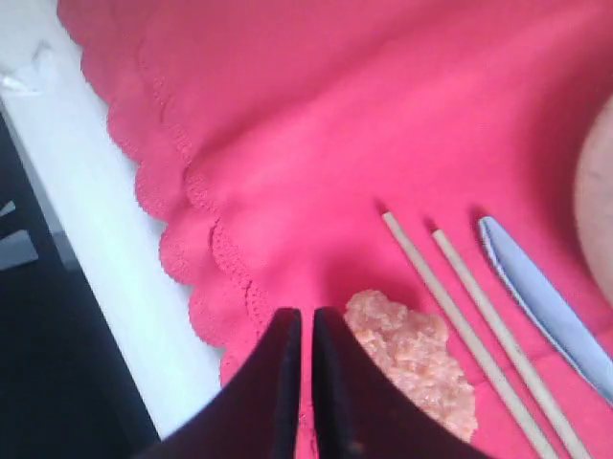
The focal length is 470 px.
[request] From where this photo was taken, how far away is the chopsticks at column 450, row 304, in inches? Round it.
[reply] From where the picture was taken, the chopsticks at column 450, row 304 are about 9 inches away.
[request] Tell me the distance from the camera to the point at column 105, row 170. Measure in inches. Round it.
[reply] In camera coordinates, the point at column 105, row 170 has a depth of 10 inches.
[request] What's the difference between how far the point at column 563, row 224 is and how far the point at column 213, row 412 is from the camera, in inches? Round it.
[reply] The additional distance from the camera to the point at column 563, row 224, beyond the point at column 213, row 412, is 6 inches.
